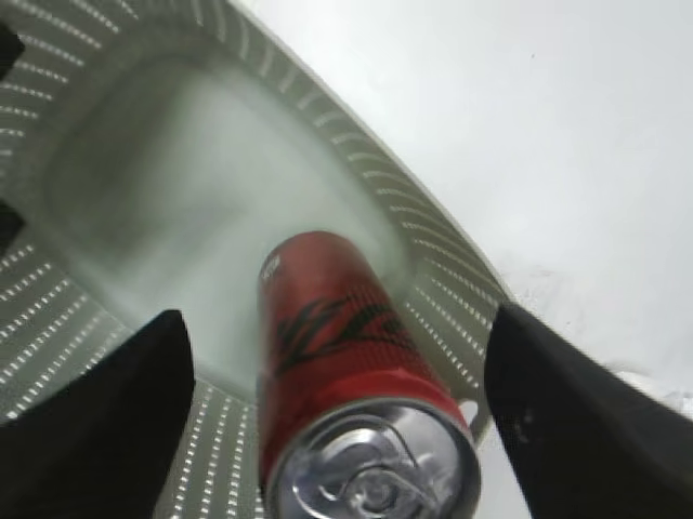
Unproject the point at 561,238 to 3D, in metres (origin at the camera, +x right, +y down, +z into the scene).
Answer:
(0.123, -0.001, 0.308)

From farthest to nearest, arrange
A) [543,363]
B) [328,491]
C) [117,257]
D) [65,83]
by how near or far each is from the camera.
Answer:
[117,257]
[65,83]
[328,491]
[543,363]

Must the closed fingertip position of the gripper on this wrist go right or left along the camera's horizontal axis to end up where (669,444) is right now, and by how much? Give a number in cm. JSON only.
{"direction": "right", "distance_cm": 4.3}

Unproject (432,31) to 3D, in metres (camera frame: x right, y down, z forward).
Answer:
(0.045, -0.112, 0.286)

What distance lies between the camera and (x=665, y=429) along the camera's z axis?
7.4cm

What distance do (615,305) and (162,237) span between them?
0.26m

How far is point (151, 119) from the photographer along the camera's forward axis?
0.888 ft

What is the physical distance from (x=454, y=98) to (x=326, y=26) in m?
0.08

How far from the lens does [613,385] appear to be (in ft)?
0.28

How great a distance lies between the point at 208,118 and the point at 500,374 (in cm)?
21.6

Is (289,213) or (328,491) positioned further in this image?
(289,213)

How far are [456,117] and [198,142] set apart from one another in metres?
0.14

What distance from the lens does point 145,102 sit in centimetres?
26.8

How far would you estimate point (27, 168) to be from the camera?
0.25 m

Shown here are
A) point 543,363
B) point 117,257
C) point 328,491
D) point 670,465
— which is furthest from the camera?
point 117,257

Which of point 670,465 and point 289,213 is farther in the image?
point 289,213

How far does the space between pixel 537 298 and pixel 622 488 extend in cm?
25.3

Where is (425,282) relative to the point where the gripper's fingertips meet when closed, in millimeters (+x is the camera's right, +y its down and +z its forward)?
(44, -1, 180)

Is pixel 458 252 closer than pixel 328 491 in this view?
No

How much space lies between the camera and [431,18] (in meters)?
0.28

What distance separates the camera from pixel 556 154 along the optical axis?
300mm

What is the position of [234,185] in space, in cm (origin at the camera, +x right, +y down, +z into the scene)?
(-6.2, -3.0, 28.8)

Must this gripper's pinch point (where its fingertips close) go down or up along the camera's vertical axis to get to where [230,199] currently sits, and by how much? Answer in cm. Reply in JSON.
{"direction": "up", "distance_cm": 4.8}

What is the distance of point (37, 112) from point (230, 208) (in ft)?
0.32

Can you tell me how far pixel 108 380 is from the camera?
8.7 cm

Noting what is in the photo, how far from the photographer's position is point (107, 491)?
0.08 metres

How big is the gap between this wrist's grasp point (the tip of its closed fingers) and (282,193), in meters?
0.18
